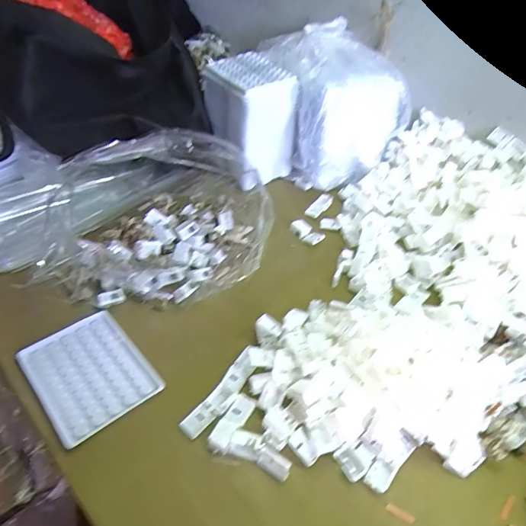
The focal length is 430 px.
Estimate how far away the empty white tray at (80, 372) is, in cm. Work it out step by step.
Edge pixels: (40, 404), (133, 343)
True span ~ 10.9 cm
Span in pixels = sqrt((133 - 40)**2 + (404 - 343)**2) = 111 px
Distance = focal length * true span / span in pixels = 430 * 10.9 / 111 = 42.2 cm
